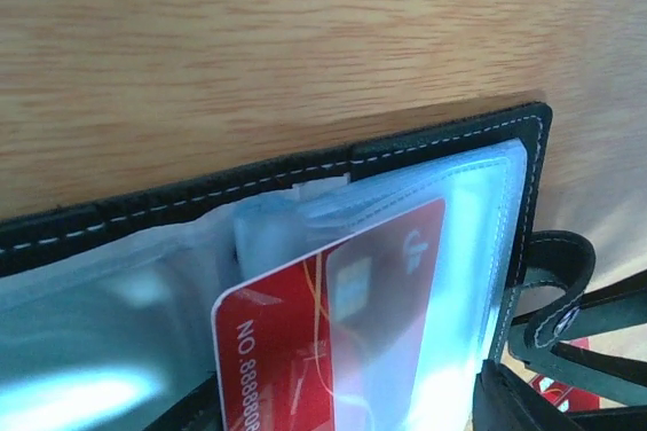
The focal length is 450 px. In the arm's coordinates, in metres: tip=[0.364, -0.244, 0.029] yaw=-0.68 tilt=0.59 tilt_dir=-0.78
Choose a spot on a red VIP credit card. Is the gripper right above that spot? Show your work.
Red VIP credit card: pixel (312, 335)
Spot straight below the gripper: (361, 381)
Offset right in the picture: about -0.011 m
Offset up in the picture: about 0.020 m
Picture right, in the arm's axes = (cos(yaw), sin(yaw)) = (cos(-0.68), sin(-0.68)) = (0.778, -0.629)
Picture up, in the arm's axes = (-sin(yaw), cos(yaw)) = (0.629, 0.778)
Move = offset right * picture right + offset up * picture up = -0.011 * (0.778, -0.629) + 0.020 * (0.629, 0.778) = (0.004, 0.022) m
New position = tip + move = (0.364, -0.244) + (0.004, 0.022) = (0.368, -0.222) m
Length of the move = sqrt(0.004^2 + 0.022^2) = 0.022 m
Lined up (within 0.02 m)? 0.022 >= 0.02, so no
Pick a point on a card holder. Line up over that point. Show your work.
Card holder: pixel (112, 282)
Spot straight below the gripper: (361, 381)
Offset right in the picture: about -0.038 m
Offset up in the picture: about 0.033 m
Picture right, in the arm's axes = (cos(yaw), sin(yaw)) = (cos(-0.68), sin(-0.68)) = (0.778, -0.629)
Picture up, in the arm's axes = (-sin(yaw), cos(yaw)) = (0.629, 0.778)
Move = offset right * picture right + offset up * picture up = -0.038 * (0.778, -0.629) + 0.033 * (0.629, 0.778) = (-0.009, 0.050) m
New position = tip + move = (0.364, -0.244) + (-0.009, 0.050) = (0.355, -0.194) m
Length of the move = sqrt((-0.009)^2 + 0.050^2) = 0.051 m
Lined up already (within 0.02 m)? 0.051 >= 0.02, so no
